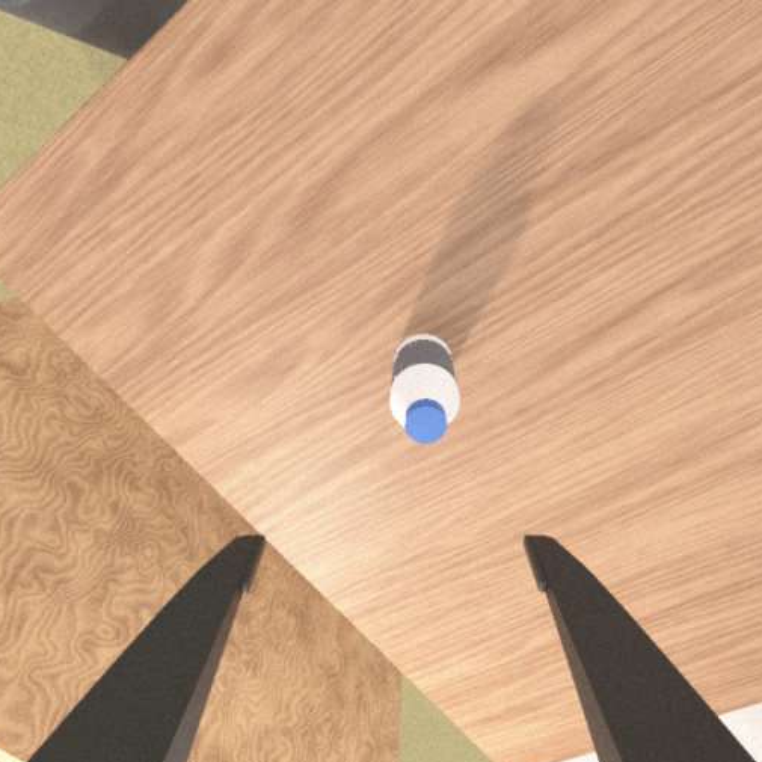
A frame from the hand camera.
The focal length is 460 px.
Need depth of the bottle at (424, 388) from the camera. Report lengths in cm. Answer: ~33.6 cm
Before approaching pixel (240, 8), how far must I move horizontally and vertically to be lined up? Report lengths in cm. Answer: 10.6 cm left, 20.3 cm up
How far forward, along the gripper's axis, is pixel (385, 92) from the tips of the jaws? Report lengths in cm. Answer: ~29.5 cm
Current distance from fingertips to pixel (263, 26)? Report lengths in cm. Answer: ~36.6 cm
